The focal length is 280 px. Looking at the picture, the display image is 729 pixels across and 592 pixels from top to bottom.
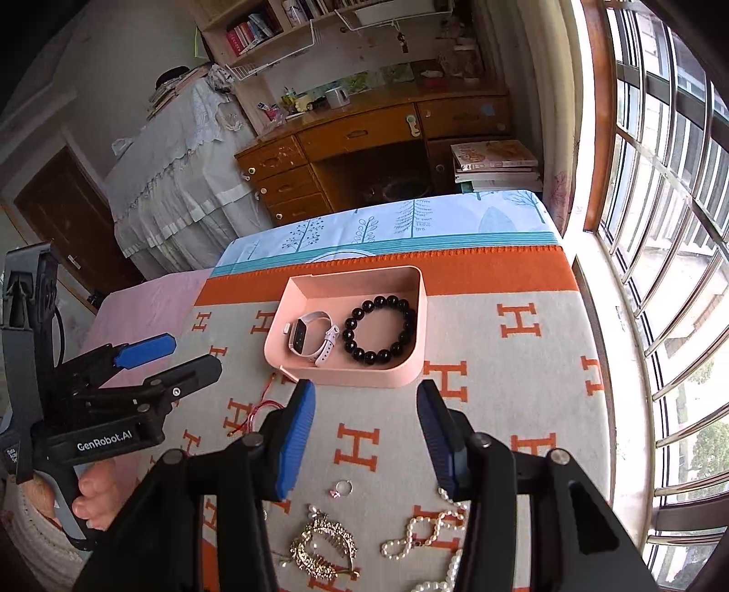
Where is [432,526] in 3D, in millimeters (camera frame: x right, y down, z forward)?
(60, 188, 189)

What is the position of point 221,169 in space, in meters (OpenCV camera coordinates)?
(-0.710, -0.713, 1.105)

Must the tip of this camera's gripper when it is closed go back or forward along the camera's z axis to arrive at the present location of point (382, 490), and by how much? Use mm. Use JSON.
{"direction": "forward", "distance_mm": 95}

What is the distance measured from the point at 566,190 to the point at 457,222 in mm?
370

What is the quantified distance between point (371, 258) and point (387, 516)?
1.085ft

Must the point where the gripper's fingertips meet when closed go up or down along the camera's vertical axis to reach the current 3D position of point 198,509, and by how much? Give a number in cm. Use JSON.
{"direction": "down", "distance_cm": 2.0}

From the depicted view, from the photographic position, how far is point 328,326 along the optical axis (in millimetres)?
353

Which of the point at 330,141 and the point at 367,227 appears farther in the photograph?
the point at 330,141

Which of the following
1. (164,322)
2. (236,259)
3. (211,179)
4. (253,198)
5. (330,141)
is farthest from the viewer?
(253,198)

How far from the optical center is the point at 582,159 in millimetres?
392

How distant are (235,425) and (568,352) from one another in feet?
1.328

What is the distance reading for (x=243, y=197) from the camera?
1.253 m

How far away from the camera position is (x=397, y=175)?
1.323 metres

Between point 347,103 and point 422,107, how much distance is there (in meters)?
0.351

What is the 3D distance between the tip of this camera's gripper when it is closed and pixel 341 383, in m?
0.174

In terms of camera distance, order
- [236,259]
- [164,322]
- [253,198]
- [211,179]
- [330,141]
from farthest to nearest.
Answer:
[253,198] → [211,179] → [330,141] → [164,322] → [236,259]

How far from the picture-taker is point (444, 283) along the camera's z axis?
33.7 cm

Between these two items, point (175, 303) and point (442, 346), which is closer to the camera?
point (442, 346)

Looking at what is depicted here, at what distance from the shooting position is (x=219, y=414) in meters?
0.334

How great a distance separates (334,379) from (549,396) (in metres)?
0.222

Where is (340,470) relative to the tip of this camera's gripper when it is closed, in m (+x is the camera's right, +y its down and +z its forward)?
(-0.026, 0.120, 0.118)

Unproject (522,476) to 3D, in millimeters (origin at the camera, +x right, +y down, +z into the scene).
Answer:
(46, 48, 62)

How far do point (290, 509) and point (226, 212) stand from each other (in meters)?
1.367

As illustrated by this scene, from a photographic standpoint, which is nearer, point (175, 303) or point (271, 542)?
point (271, 542)

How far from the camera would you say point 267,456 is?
0.238ft

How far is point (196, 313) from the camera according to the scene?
0.492 meters

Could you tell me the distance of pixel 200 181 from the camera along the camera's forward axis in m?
1.081
